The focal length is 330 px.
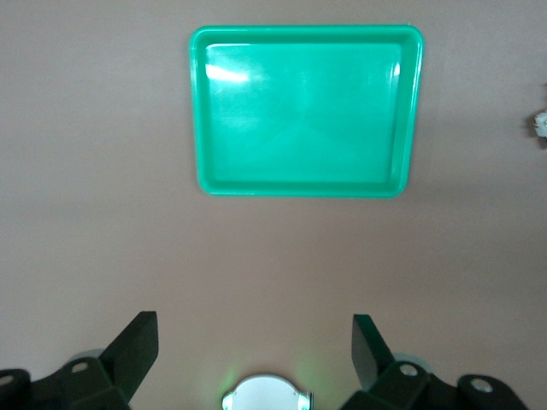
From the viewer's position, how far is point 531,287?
2.017ft

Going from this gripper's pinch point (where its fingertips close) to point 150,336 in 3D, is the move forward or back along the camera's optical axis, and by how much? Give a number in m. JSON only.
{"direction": "back", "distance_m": 0.019}

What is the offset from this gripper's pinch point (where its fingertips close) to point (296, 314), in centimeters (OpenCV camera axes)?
(4.9, 14.6, 48.5)

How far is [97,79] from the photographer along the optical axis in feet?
1.701

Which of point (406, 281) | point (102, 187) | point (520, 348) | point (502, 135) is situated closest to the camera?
point (502, 135)

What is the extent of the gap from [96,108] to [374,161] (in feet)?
1.516

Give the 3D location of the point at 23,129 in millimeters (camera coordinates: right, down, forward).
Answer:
(-421, -132, 547)

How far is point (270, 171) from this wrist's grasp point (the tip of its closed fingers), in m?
0.413

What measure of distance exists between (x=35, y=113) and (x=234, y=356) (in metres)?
0.578

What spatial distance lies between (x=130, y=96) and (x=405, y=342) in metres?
0.681

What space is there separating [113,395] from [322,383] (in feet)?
2.346

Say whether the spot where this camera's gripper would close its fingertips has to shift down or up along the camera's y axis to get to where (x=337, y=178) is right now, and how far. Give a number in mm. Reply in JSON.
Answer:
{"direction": "up", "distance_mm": 114}

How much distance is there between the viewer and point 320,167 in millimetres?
552

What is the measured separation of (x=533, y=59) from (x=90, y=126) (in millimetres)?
699

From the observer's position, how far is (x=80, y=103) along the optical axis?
1.742 ft

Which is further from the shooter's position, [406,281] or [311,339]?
[311,339]

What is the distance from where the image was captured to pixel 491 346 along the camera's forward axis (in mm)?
661

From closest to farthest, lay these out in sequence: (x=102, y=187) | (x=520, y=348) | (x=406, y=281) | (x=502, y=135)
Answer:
(x=502, y=135), (x=102, y=187), (x=406, y=281), (x=520, y=348)

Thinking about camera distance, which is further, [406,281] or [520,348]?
[520,348]

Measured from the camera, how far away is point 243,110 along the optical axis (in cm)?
52.6

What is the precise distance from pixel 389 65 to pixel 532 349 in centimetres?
62.8

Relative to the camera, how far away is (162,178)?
0.568m

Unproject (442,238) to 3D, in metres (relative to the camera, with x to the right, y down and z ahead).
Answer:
(0.296, 0.054, 0.588)

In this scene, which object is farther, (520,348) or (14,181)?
(520,348)

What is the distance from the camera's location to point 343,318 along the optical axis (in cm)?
64.9

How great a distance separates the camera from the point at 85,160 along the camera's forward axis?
1.840 ft

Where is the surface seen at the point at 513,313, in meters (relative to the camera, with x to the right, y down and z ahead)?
(0.458, 0.204, 0.635)
